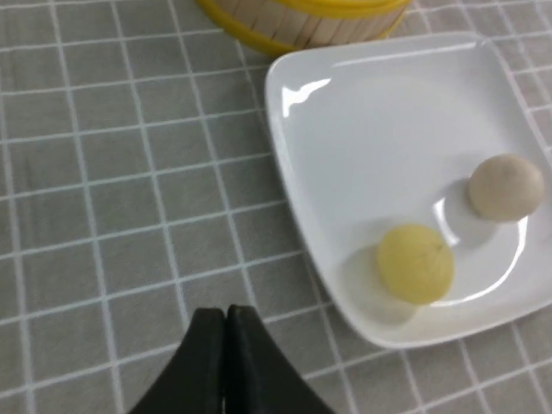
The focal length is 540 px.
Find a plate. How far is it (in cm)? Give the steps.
Location: (357, 101)
Edge pixels: (365, 42), (485, 329)
Size in the image = √((485 - 365)² + (329 - 42)²) = 311 px
True size ≈ 24.4 cm
Depth = focal length × true size / size in the image = 540 × 24.4 / 311 = 42.4 cm
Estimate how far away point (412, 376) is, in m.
0.371
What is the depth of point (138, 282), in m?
0.359
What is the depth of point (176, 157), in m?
0.405
